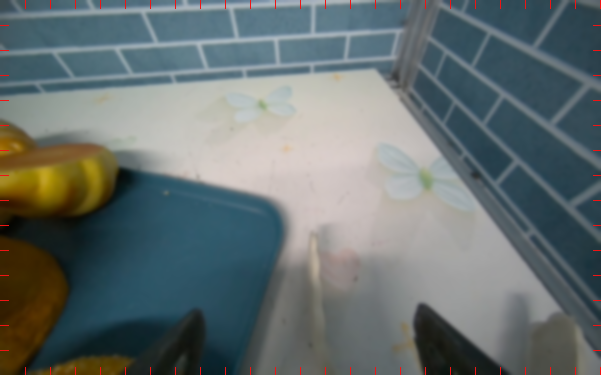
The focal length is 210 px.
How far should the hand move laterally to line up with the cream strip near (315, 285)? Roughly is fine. Right by 0.01 metres
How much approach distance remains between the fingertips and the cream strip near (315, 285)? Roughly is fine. Approximately 0.05 metres
